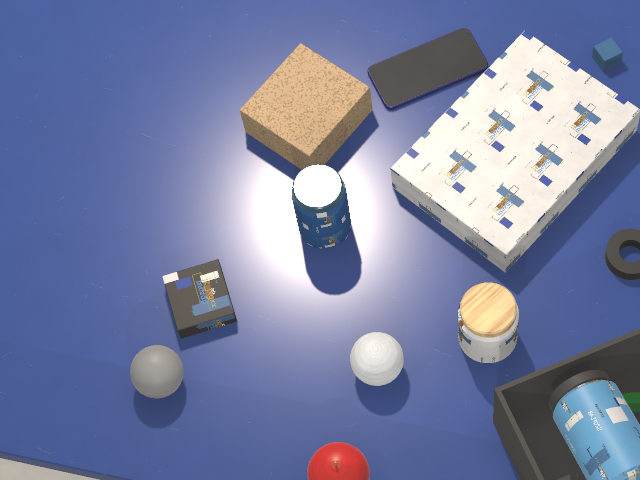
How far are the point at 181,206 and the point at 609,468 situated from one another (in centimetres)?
68.5

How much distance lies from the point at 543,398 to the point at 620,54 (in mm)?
506

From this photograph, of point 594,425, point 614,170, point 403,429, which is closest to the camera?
point 594,425

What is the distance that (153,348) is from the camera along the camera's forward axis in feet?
6.309

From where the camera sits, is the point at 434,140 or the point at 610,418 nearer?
the point at 610,418

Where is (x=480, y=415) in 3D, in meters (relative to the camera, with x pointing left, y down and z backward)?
(-0.199, 0.217, -1.910)

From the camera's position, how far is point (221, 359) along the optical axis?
1.973 m

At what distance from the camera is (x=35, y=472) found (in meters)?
2.919

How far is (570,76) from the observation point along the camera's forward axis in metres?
2.044

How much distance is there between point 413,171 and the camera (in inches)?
78.86

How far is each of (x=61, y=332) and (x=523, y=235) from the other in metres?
0.610

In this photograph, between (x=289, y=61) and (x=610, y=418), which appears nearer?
(x=610, y=418)

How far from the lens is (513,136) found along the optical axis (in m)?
2.013

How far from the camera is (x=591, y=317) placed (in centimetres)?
195.4

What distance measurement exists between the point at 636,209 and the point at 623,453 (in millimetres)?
402

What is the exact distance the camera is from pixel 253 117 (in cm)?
205.3

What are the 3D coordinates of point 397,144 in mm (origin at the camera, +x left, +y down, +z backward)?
(-105, -129, -2086)
